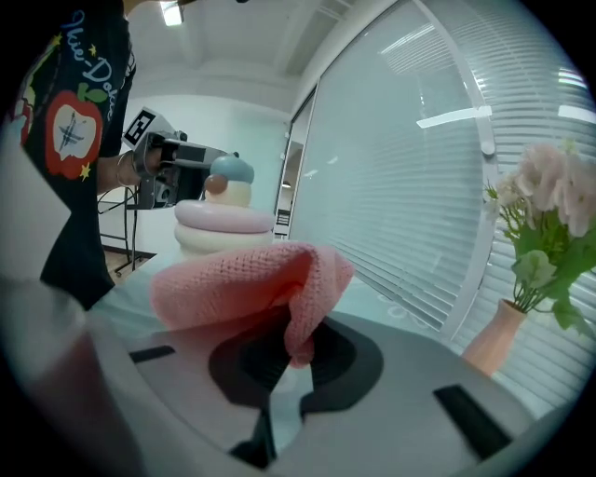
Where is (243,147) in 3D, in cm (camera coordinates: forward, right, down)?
(163.9, -78.0, -124.9)

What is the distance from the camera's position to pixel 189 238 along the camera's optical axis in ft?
0.20

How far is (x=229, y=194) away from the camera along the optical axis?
75mm

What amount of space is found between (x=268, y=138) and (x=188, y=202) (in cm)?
219.2

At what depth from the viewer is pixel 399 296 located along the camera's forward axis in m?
0.32

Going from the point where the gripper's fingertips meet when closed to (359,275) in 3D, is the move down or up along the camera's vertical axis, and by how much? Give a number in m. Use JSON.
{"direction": "down", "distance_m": 0.076}

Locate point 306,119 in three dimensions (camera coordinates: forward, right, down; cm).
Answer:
(159.3, 8.6, -165.1)

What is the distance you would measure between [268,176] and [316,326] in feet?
6.75

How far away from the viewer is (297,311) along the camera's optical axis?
0.08 m

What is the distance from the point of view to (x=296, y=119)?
5.303ft

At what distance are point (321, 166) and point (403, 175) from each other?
1.767 ft

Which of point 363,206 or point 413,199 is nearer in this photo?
point 413,199

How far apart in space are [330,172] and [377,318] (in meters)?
0.69

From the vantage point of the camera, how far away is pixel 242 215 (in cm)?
6.9

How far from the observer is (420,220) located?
0.955 feet

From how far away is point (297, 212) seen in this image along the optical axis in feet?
3.48

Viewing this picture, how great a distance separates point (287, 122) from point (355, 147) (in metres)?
1.82

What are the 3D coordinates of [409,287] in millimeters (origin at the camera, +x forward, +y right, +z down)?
(300, 282, 126)

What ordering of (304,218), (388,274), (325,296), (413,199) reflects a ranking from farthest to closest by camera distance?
1. (304,218)
2. (388,274)
3. (413,199)
4. (325,296)

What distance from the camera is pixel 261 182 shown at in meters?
1.85

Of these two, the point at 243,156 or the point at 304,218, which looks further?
the point at 243,156

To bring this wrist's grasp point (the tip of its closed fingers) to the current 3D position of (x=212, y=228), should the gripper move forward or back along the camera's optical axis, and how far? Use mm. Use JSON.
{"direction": "back", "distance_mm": 43}

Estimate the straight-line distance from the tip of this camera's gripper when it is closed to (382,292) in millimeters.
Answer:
370

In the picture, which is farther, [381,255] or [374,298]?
[381,255]

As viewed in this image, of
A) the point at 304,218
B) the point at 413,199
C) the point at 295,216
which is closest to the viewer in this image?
the point at 413,199

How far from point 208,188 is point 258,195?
1982 mm

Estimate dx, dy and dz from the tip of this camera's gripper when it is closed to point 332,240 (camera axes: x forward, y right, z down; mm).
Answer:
(530, 156, -44)
